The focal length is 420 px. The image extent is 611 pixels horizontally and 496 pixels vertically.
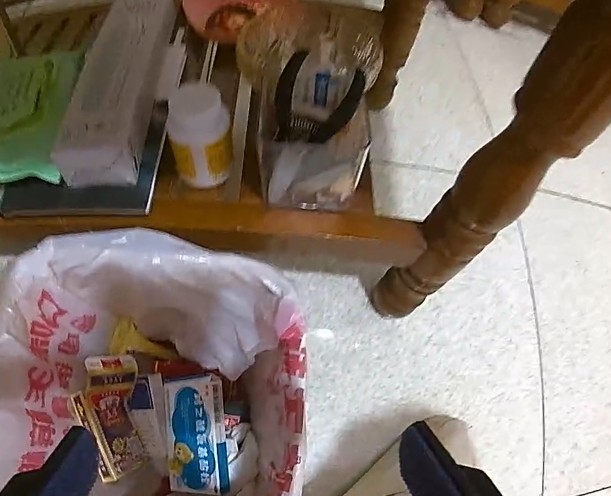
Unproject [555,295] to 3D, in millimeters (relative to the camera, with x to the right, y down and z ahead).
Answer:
(382, 55, 554)

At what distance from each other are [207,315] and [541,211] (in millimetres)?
567

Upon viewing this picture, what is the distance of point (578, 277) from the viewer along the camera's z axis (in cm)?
57.6

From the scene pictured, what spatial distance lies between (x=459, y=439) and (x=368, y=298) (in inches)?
7.92

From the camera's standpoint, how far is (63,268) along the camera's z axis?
25.9 cm

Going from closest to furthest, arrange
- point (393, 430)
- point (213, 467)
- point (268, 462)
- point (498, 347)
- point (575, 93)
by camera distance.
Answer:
point (575, 93)
point (268, 462)
point (213, 467)
point (393, 430)
point (498, 347)

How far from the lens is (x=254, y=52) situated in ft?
1.25

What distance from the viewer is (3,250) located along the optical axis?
0.47 metres

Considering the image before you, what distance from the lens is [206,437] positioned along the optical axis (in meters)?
0.34

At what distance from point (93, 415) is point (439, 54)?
2.742ft

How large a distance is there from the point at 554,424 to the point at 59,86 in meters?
0.71

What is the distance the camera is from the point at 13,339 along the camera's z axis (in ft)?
0.80

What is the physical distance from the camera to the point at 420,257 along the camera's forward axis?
371 mm

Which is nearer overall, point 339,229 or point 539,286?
point 339,229

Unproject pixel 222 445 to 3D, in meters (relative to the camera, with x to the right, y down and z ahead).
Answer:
(-0.073, 0.178, 0.344)

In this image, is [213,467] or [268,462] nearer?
[268,462]

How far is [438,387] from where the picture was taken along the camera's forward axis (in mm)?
476
